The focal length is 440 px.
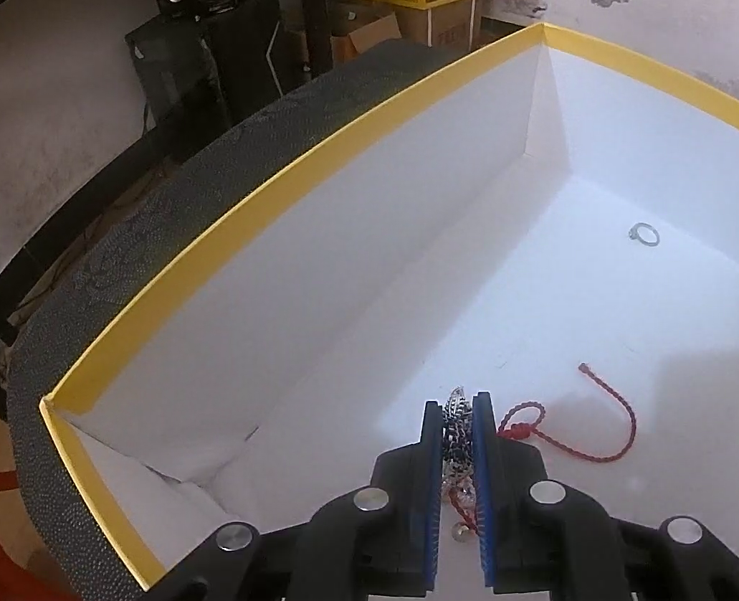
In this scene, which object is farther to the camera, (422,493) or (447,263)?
(447,263)

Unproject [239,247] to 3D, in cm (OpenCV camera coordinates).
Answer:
(-4.3, -1.7, 13.8)

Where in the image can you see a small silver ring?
[644,233]

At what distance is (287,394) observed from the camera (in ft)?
0.678

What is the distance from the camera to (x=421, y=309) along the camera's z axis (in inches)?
8.99

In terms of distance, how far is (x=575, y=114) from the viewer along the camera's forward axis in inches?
9.52

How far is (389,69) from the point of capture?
399mm

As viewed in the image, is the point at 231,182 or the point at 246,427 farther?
the point at 231,182

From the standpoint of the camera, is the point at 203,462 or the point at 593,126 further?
the point at 593,126

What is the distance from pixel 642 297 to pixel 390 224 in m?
0.148

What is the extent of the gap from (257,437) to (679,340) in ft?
0.740

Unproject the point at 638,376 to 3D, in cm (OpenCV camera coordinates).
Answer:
(13.4, 3.9, 18.9)

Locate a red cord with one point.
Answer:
(633, 422)

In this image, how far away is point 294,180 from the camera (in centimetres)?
14.4

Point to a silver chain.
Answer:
(457,436)

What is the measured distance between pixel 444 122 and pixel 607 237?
0.427ft

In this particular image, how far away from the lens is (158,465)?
0.147m

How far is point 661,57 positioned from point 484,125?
4.554ft

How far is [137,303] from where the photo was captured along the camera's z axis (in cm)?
11.4

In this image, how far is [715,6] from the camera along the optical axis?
2.591 feet
